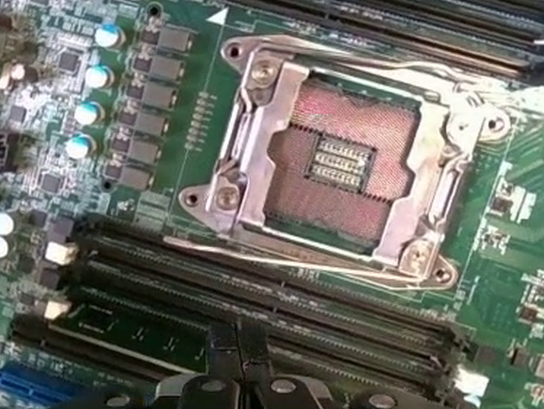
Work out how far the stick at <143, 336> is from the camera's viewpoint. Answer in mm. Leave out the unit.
196
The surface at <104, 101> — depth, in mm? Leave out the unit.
204
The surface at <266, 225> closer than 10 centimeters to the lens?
nope
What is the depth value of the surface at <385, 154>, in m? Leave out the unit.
0.206
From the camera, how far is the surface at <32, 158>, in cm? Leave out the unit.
20.7
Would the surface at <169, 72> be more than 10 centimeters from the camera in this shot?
yep
